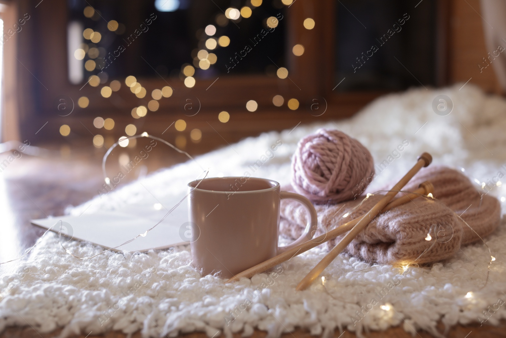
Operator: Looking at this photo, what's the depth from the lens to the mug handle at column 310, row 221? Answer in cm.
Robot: About 63.5 centimetres.
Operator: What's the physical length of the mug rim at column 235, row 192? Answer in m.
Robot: About 0.093 metres, I think.
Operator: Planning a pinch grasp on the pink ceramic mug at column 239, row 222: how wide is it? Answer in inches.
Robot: Probably around 4.7 inches.
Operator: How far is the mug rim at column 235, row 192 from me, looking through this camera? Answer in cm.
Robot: Roughly 58.1 centimetres.
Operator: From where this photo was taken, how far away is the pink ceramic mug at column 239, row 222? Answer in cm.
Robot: About 58.8 centimetres from the camera.
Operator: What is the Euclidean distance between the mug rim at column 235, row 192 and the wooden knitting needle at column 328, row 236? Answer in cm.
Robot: About 10.7 centimetres.
